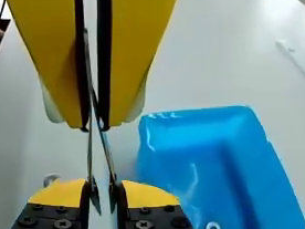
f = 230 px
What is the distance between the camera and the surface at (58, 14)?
~5 cm.
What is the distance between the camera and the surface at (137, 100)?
~7 cm.
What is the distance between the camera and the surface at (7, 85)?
~25 cm.
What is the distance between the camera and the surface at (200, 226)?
~19 cm.
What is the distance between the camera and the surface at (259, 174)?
~21 cm.
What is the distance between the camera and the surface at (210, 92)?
~32 cm.
